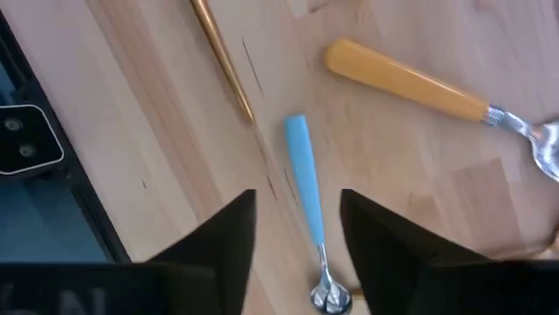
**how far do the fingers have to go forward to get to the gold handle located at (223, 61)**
0.094 m

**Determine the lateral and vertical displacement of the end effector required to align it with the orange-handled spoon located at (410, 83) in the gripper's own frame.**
right by 0.066 m; up by 0.036 m

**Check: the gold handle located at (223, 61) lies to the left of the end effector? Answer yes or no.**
yes

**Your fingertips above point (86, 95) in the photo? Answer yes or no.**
no

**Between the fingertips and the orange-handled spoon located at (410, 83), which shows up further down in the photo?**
the fingertips

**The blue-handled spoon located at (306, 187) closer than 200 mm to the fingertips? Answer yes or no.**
yes

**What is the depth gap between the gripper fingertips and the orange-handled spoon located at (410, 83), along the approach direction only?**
0.071 m

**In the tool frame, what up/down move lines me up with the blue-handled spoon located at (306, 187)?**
down by 0.030 m

